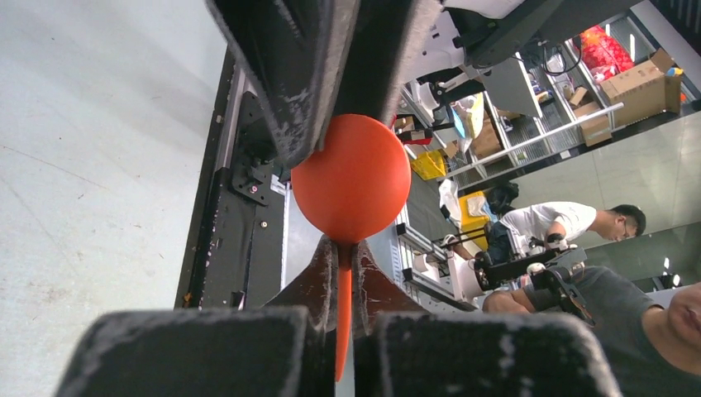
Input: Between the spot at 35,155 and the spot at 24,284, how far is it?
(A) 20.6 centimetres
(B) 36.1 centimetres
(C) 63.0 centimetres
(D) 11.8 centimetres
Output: (D) 11.8 centimetres
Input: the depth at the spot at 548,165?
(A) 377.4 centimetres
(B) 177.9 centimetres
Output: (A) 377.4 centimetres
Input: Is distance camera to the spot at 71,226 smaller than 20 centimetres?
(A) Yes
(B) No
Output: (B) No
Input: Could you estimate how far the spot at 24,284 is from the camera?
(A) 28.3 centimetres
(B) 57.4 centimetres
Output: (A) 28.3 centimetres
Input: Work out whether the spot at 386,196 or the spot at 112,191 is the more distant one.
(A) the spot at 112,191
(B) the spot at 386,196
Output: (A) the spot at 112,191
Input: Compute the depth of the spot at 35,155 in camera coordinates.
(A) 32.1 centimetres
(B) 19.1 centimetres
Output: (A) 32.1 centimetres
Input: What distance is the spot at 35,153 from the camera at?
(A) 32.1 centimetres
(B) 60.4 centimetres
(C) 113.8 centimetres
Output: (A) 32.1 centimetres
